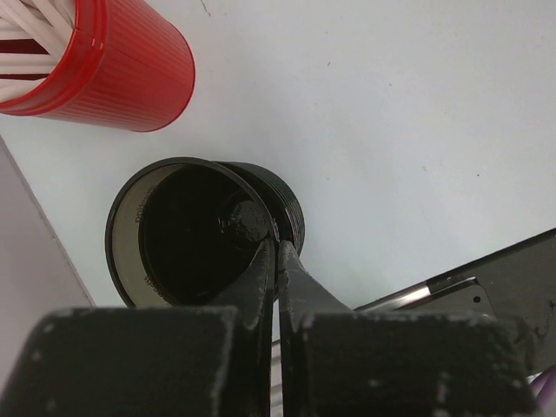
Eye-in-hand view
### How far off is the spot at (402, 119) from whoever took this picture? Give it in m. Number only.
0.29

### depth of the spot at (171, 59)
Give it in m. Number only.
0.26

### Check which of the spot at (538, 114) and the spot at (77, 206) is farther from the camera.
spot at (77, 206)

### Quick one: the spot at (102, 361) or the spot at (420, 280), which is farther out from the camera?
spot at (420, 280)

